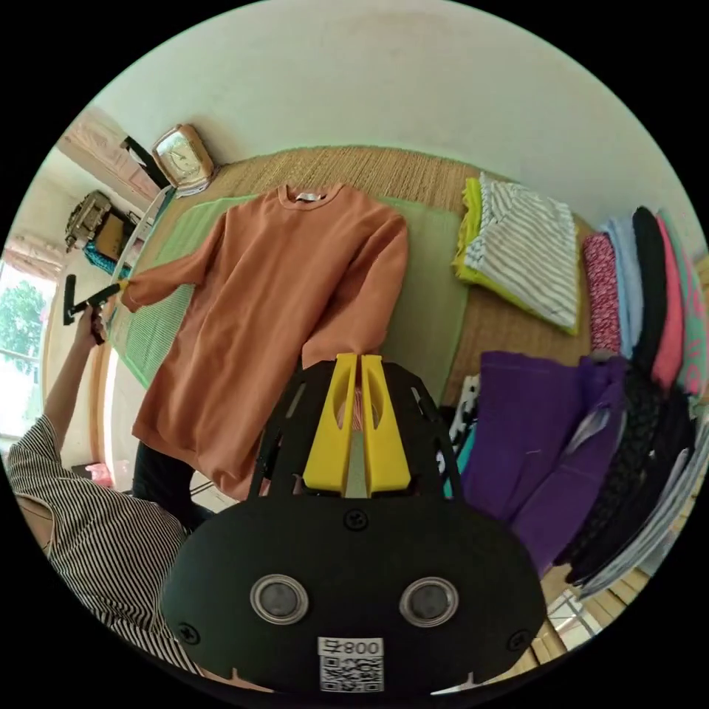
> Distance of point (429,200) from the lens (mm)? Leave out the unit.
440
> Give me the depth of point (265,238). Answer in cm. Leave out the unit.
47.8
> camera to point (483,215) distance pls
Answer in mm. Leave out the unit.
347
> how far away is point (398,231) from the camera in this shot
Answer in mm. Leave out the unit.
408
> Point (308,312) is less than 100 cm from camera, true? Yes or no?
Yes.
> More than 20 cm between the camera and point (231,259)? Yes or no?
Yes.
